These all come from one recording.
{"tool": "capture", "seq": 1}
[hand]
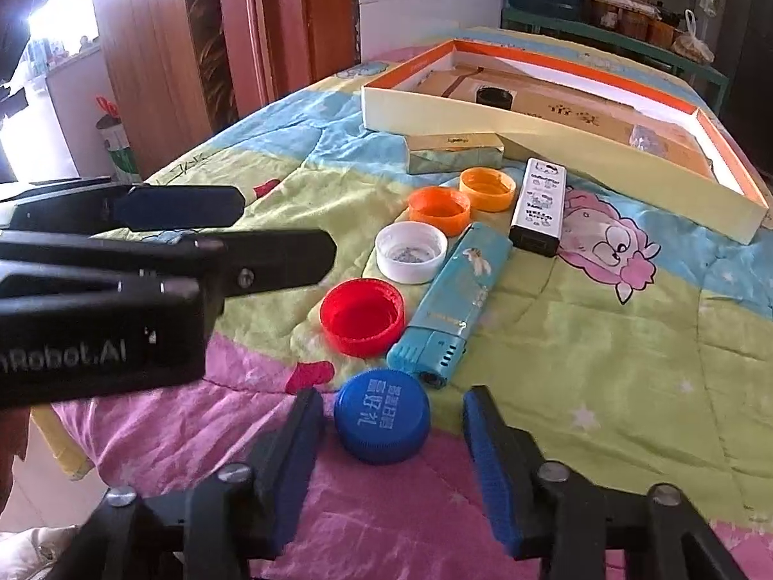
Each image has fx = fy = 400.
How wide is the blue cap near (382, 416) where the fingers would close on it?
About 2.9 cm.
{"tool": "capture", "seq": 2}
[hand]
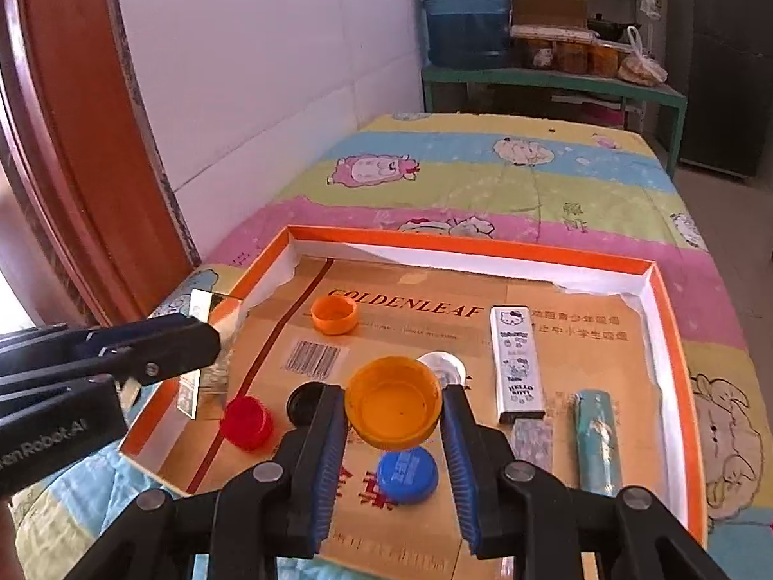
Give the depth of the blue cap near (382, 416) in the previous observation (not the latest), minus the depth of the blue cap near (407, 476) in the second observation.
-6.3 cm.
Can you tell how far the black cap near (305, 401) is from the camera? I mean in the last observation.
About 21.1 cm.
